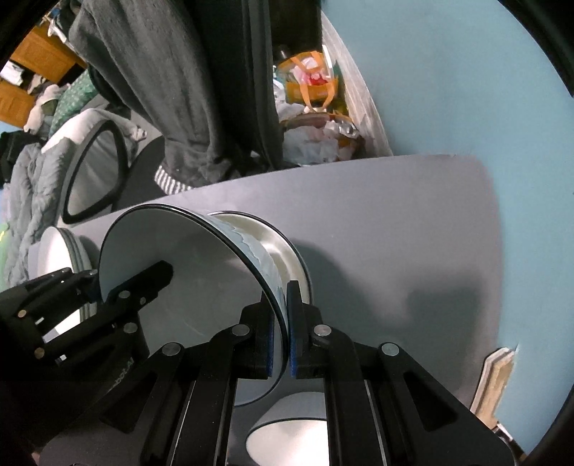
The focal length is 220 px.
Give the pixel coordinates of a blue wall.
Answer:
(448,90)

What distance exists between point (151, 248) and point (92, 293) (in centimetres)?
5.0

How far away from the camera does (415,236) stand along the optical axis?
0.172 m

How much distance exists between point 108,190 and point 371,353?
1.202 m

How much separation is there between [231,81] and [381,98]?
377mm

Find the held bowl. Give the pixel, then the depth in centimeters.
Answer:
(187,272), 14.1 centimeters

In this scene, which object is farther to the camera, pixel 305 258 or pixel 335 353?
pixel 305 258

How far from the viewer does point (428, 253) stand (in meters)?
0.169

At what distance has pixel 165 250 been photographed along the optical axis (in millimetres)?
129

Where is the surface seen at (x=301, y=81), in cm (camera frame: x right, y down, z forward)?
(8.0, -51.1, 61.5)

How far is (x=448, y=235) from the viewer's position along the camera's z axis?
0.542ft

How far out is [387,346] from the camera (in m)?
0.066

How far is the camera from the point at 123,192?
0.488 metres

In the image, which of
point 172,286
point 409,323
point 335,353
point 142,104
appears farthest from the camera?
point 142,104

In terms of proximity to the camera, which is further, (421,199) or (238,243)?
(421,199)

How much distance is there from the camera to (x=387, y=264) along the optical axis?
0.576 ft

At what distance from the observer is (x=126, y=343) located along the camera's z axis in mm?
68

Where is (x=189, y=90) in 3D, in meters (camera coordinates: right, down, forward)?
(-0.121, -0.195, 0.241)
